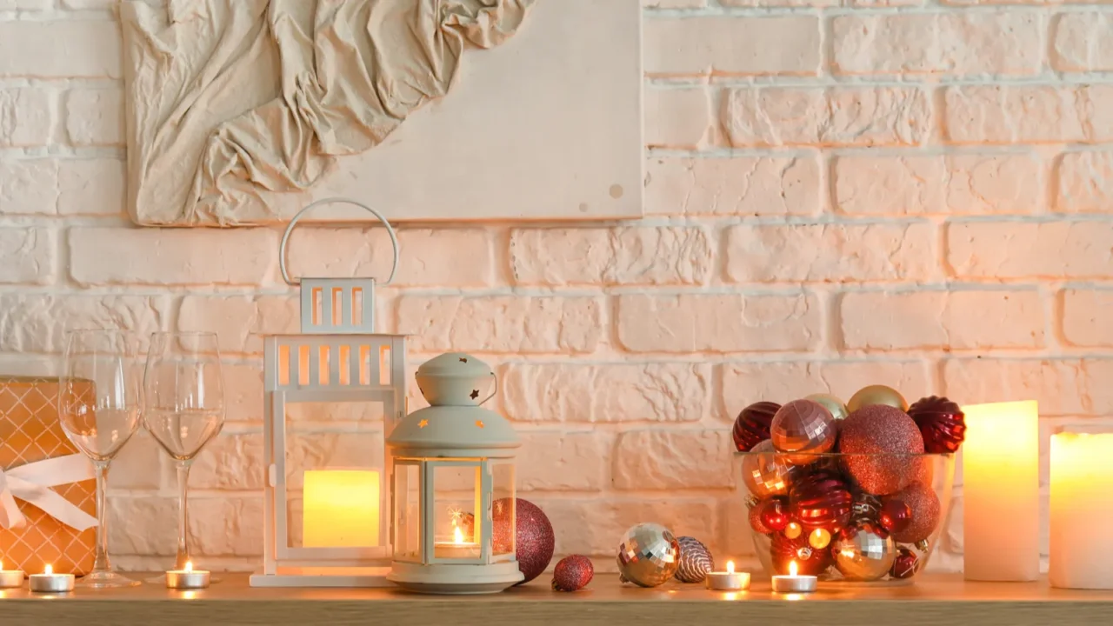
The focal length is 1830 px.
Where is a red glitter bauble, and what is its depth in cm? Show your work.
Position in the image: (524, 536)
Edges: (502, 498), (543, 570)
Size in pixels = √((543 − 502)² + (570 − 498)²) = 83 px
Physical size ≈ 7.3 cm
Depth = focal length × physical size / size in pixels = 1830 × 7.3 / 83 = 161.0 cm
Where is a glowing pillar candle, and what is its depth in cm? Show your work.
Position in the image: (1002, 491)
Edges: (1000, 578), (1002, 402)
Size in pixels = √((1002 − 1000)² + (578 − 402)²) = 176 px
Physical size ≈ 15.5 cm
Depth = focal length × physical size / size in pixels = 1830 × 15.5 / 176 = 161.2 cm
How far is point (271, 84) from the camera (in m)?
1.773
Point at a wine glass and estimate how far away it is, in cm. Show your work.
Position in the image: (100, 419)
Edges: (98, 329), (104, 586)
Size in pixels = √((104 − 98)² + (586 − 329)²) = 257 px
Physical size ≈ 22.3 cm
Depth = focal length × physical size / size in pixels = 1830 × 22.3 / 257 = 158.8 cm
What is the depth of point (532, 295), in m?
1.776
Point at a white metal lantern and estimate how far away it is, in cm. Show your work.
Position in the image: (330, 436)
Edges: (321, 586), (341, 198)
Size in pixels = √((341 − 321)² + (586 − 198)²) = 389 px
Physical size ≈ 33.9 cm
Depth = focal length × physical size / size in pixels = 1830 × 33.9 / 389 = 159.5 cm
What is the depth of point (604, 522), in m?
1.755
